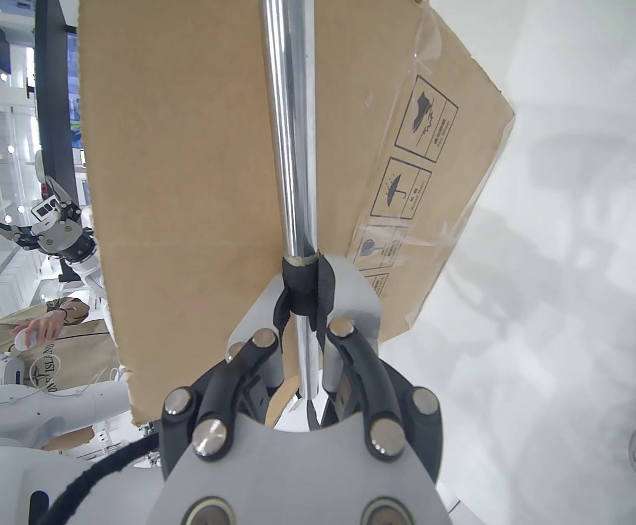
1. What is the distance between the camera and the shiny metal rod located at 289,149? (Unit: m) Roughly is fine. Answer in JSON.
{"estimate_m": 0.08}
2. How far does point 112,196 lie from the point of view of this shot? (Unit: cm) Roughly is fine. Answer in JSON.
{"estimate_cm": 9}
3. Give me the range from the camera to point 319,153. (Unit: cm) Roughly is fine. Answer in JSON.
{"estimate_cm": 11}
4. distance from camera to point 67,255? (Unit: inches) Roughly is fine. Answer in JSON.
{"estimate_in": 17}
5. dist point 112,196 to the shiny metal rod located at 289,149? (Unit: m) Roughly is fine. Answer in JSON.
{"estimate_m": 0.07}
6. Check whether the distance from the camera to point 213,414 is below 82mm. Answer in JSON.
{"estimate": true}
